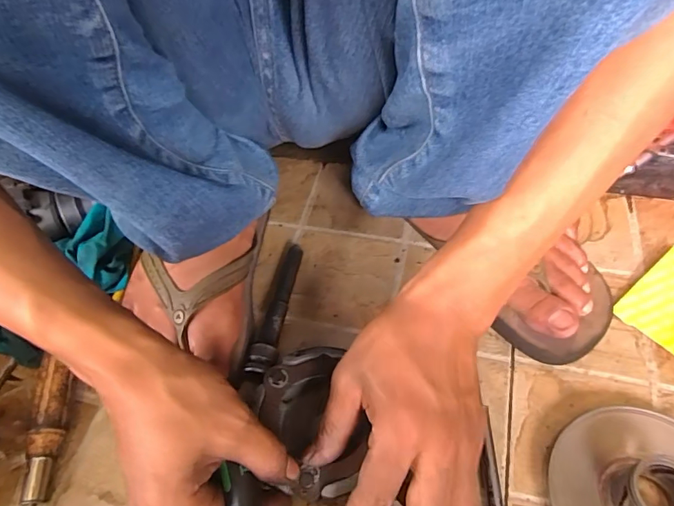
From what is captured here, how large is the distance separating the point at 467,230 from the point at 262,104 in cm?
17.4

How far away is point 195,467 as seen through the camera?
0.227 m

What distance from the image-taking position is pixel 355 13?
0.240 meters

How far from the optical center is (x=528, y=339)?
0.352 metres

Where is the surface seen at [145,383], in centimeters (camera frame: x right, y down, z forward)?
(-10.1, 6.9, 23.6)

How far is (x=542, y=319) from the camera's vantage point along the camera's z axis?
0.347 metres

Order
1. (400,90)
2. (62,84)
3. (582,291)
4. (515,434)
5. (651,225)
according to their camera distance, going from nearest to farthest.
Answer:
1. (62,84)
2. (400,90)
3. (515,434)
4. (582,291)
5. (651,225)

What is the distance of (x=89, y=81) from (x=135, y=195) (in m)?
0.052

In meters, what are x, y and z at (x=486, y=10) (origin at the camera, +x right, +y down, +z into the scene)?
(0.047, -0.076, 0.155)

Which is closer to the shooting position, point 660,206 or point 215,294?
point 215,294

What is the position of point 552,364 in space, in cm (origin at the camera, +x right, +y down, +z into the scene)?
(16.3, 8.6, 34.7)

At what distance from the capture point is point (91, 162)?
0.191 m

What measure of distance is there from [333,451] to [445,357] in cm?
8.9

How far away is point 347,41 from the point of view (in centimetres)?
26.4

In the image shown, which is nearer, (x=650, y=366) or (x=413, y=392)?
(x=413, y=392)

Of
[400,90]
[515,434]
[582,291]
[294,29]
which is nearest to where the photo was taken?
[400,90]

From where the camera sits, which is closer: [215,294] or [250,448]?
[250,448]

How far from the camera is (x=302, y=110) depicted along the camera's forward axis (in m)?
0.338

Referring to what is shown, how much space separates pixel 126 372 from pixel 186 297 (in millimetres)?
117

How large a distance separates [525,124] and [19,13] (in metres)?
0.177

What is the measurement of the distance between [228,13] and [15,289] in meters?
0.184

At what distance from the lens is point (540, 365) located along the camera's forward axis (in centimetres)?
35.1

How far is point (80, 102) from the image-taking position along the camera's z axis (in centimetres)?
21.3
